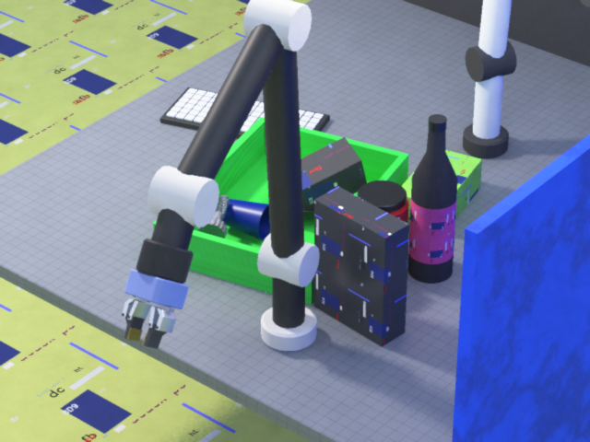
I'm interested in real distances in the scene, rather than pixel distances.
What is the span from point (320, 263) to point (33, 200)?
622 mm

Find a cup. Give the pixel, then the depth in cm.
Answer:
[248,217], 319.4 cm

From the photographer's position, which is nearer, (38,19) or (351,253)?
(351,253)

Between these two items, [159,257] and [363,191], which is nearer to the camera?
[159,257]

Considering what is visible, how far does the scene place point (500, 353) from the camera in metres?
2.571

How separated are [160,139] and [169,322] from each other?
1.038 m

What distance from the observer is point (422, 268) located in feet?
10.198

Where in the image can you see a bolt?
(217, 221)

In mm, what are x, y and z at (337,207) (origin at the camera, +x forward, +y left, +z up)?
(2927, -68, 21)

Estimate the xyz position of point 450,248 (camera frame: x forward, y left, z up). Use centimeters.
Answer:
(309.8, -26.1, -4.6)

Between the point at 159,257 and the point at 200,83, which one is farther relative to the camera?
the point at 200,83

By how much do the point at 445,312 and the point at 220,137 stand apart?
0.660 m

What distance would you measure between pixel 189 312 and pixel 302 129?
50.8 centimetres

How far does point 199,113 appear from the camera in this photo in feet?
11.686

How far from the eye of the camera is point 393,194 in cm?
308.0

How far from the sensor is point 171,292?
8.282 feet

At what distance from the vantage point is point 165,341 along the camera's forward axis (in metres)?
2.988

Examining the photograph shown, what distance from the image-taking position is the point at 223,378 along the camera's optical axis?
114.52 inches

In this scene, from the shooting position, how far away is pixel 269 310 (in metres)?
2.998
